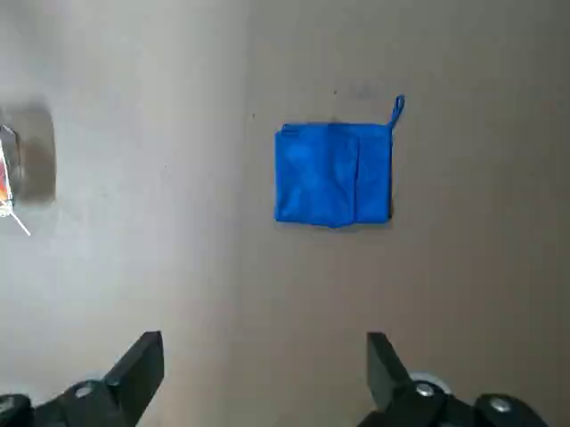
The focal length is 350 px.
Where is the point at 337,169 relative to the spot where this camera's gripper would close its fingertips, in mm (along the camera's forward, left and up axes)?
(349, -83, 121)

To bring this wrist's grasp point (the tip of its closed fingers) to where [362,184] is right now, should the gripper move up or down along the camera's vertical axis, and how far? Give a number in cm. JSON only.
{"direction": "up", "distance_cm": 10.0}

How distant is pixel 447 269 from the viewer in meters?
0.534

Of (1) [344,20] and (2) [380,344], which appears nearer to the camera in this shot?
(2) [380,344]

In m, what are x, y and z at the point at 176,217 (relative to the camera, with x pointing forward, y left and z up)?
(0.540, 0.171, -0.004)

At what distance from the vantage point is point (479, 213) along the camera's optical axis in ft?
1.692

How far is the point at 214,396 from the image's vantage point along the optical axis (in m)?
0.595

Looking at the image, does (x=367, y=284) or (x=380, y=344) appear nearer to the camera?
(x=380, y=344)

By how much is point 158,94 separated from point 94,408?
0.497m

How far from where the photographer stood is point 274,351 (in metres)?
0.573

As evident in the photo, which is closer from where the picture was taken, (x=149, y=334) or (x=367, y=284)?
(x=149, y=334)

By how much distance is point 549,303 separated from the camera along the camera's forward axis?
53.6 cm

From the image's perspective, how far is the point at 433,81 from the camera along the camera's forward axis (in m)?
0.485

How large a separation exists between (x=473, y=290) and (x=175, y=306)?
47.8cm

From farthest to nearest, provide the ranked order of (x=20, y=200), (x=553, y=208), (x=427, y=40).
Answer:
(x=20, y=200), (x=553, y=208), (x=427, y=40)

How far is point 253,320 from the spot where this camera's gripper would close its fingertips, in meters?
0.429

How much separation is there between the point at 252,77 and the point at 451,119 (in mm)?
292

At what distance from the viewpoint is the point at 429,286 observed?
1.773 feet

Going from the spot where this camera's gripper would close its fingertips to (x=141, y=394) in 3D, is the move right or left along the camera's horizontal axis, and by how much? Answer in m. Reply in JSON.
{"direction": "left", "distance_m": 0.042}

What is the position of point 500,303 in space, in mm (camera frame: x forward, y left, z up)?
(540, -339, -140)

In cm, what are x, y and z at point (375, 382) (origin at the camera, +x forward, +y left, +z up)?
(12.4, -3.2, -6.1)

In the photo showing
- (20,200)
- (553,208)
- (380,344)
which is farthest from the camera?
(20,200)

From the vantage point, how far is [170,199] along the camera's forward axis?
535 mm

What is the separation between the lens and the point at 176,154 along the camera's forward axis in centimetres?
52.1

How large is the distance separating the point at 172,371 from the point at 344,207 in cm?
40.5

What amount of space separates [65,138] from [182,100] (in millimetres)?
193

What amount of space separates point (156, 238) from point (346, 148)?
32.8 cm
